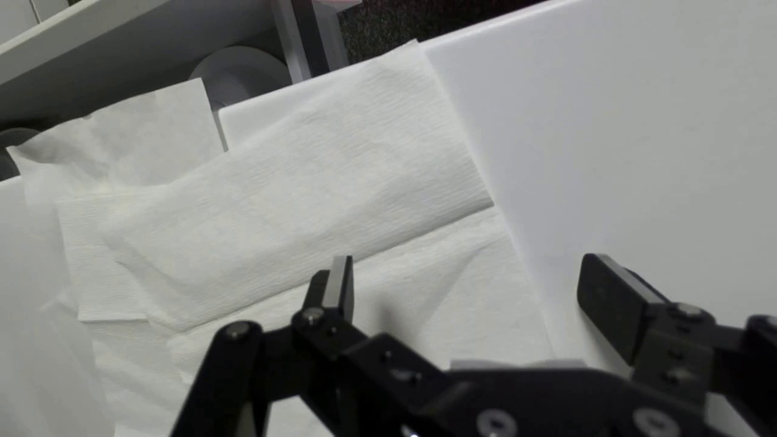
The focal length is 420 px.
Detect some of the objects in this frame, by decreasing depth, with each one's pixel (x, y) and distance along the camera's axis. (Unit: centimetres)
white paper towel: [145, 394]; 26.5 cm
white paper towel: [103, 289]; 25.1 cm
white paper towel: [156, 138]; 20.8 cm
white paper towel: [461, 289]; 17.9 cm
white paper towel: [383, 162]; 17.5 cm

